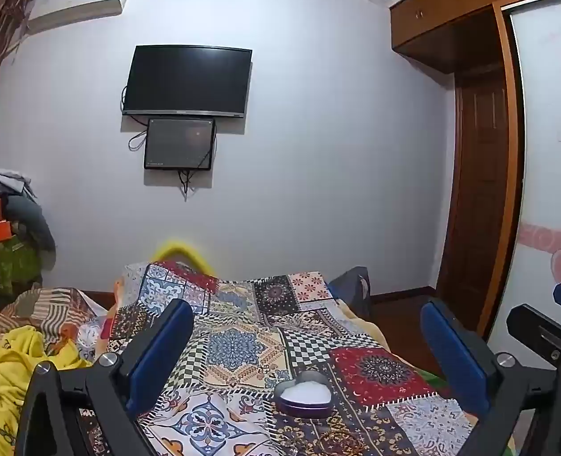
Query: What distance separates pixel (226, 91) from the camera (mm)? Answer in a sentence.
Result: Seen from the camera, pixel (226, 91) lies at a depth of 1402 mm.
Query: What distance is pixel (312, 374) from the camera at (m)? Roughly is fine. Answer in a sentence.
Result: The estimated depth of pixel (312, 374) from the camera is 0.44 m.
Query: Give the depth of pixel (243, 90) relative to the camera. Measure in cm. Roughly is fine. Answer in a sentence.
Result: The depth of pixel (243, 90) is 143 cm.
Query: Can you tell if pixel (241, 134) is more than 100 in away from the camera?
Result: no
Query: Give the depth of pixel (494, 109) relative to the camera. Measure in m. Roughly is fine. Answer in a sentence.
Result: The distance from the camera to pixel (494, 109) is 1.43 m.
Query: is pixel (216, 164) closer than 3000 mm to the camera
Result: yes
